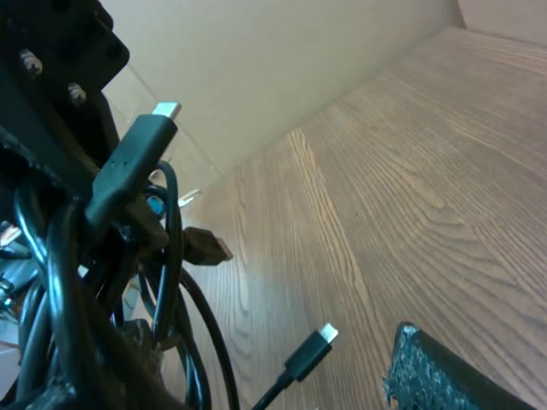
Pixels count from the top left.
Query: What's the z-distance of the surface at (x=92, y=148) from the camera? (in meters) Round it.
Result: 0.14
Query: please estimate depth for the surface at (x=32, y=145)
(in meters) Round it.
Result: 0.09
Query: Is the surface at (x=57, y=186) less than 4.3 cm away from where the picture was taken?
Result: No.
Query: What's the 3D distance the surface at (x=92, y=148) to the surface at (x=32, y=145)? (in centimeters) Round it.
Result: 4
